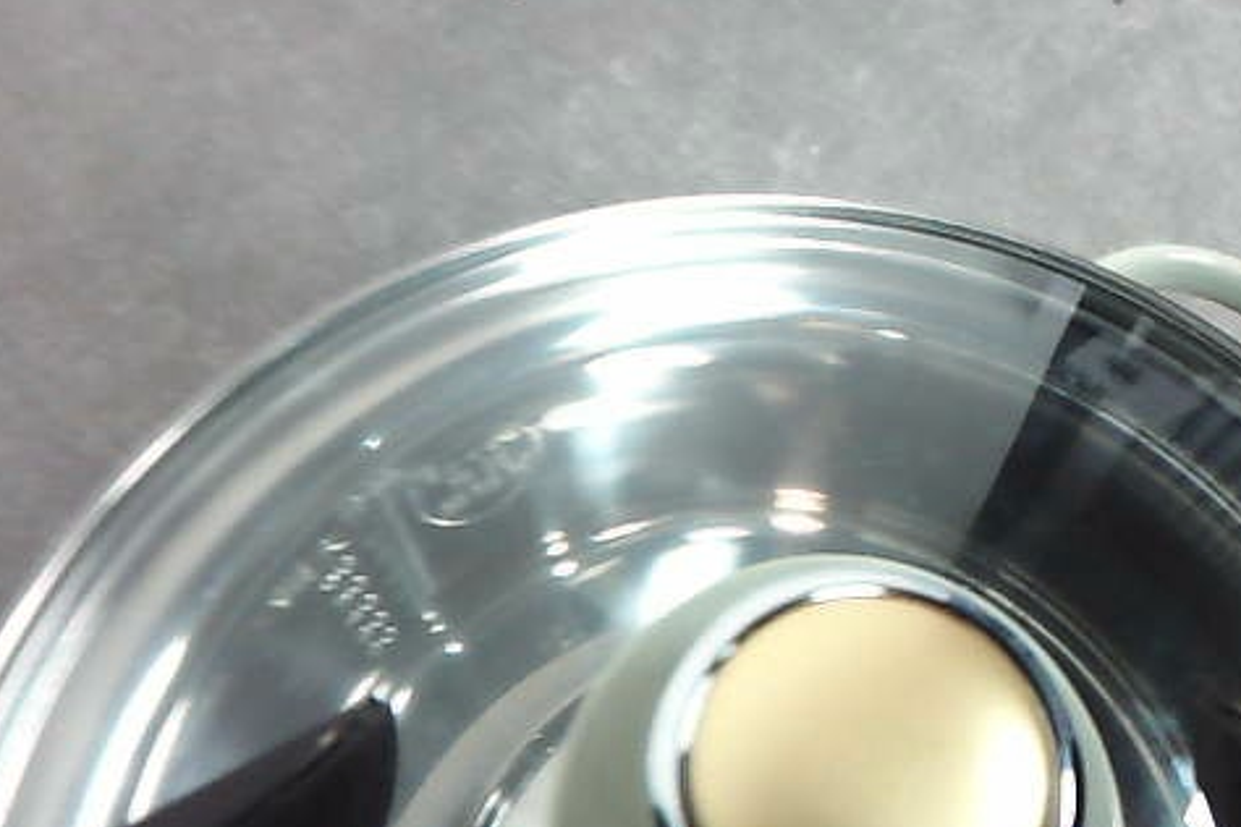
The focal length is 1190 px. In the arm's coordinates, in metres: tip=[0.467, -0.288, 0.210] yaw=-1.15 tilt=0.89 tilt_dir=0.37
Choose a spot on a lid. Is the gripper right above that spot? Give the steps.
Lid: at (443, 509)
Where the gripper would land: (796, 731)
Error right in the image ≈ -0.060 m
Error up in the image ≈ 0.063 m
Image right, in the arm's axes = (cos(yaw), sin(yaw)) = (cos(-1.15), sin(-1.15)) = (0.408, -0.913)
Image up, in the arm's axes = (-sin(yaw), cos(yaw)) = (0.913, 0.408)
Move = error right × image right + error up × image up = -0.060 × (0.408, -0.913) + 0.063 × (0.913, 0.408) = (0.033, 0.080) m
Goal = tip + move = (0.467, -0.288) + (0.033, 0.080) = (0.500, -0.208) m
Length of the move = √(0.033² + 0.080²) = 0.087 m
Lined up (within 0.02 m)? 0.087 ≥ 0.02, so no
